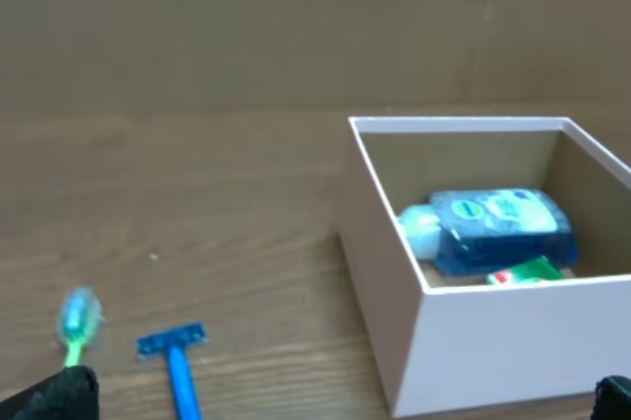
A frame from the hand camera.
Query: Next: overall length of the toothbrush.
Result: Roughly 40 millimetres.
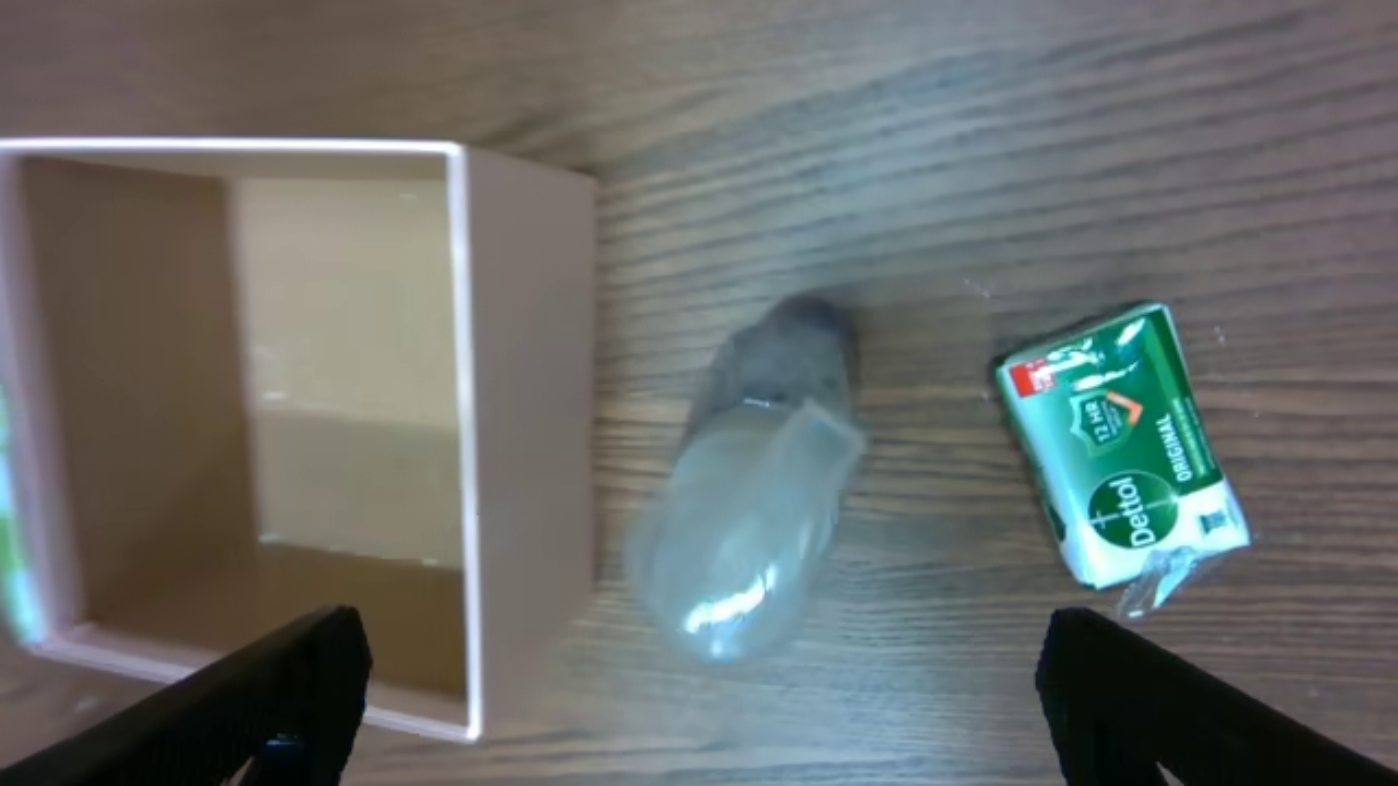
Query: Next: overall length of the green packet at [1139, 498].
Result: Roughly 85 millimetres.
